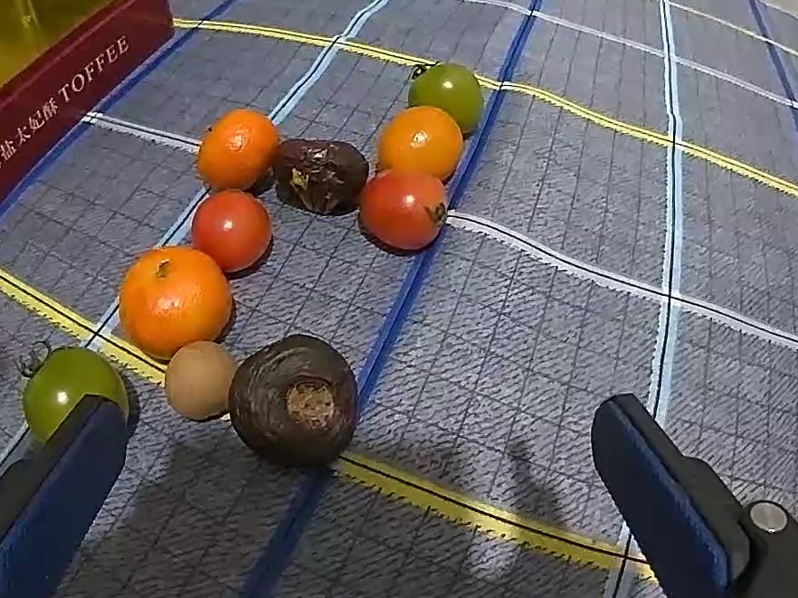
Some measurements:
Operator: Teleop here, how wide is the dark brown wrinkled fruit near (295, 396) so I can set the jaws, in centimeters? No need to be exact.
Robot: I'd put it at 4 cm.
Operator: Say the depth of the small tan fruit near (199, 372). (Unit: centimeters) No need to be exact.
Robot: About 16 cm.
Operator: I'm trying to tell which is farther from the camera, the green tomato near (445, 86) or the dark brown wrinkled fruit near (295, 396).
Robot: That's the green tomato.
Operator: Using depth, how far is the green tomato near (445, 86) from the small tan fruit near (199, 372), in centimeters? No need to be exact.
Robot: About 16 cm, straight-line.
